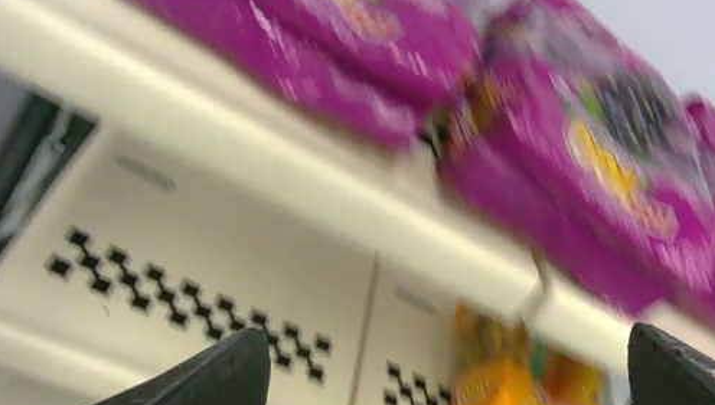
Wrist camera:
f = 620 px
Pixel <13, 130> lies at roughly 362 mm from the camera.
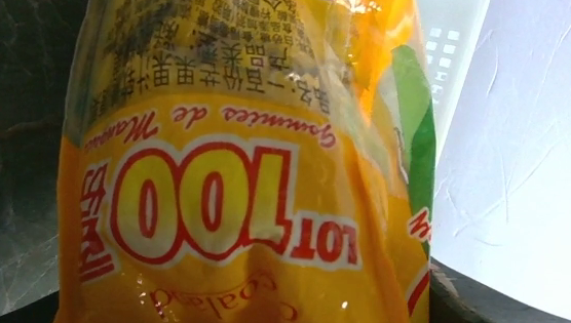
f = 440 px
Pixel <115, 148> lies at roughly 77 mm from the camera.
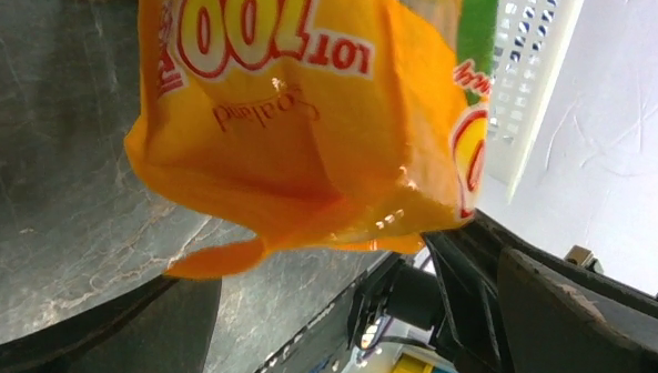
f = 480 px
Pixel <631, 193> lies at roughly 672 mm from the camera.
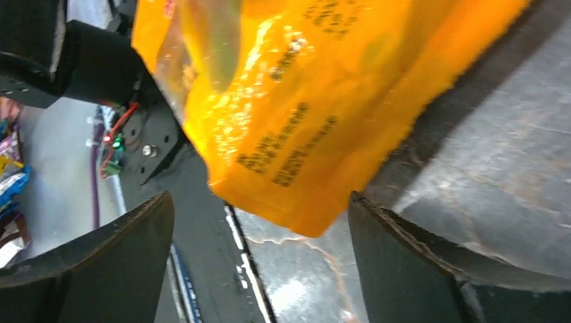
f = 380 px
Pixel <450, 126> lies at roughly 158 mm from the camera.
